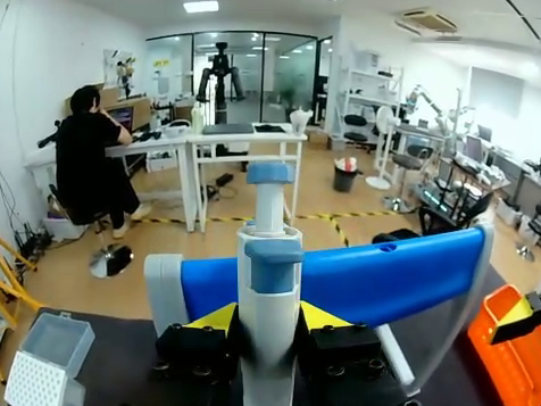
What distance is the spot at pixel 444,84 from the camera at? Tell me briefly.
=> About 13.2 feet from the camera.
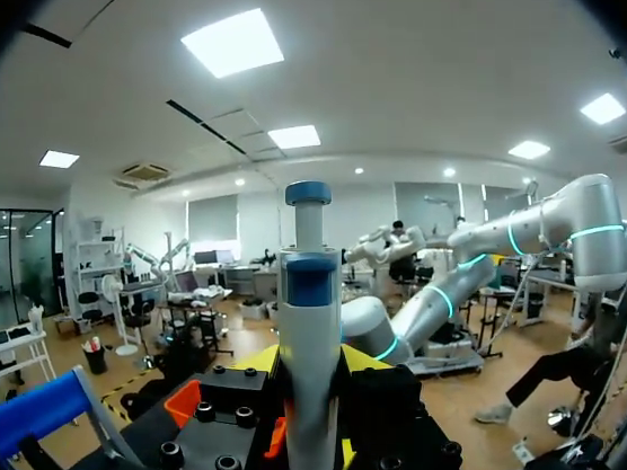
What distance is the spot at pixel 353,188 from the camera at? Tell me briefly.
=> About 17.1 feet from the camera.
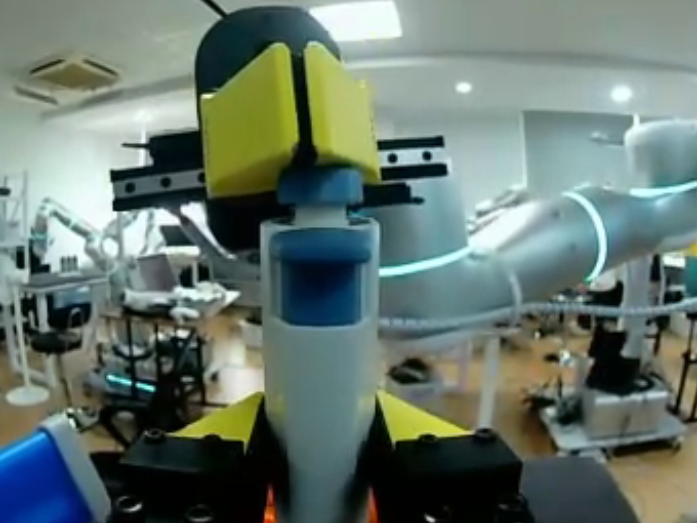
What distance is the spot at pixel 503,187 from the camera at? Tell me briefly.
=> About 16.4 feet from the camera.
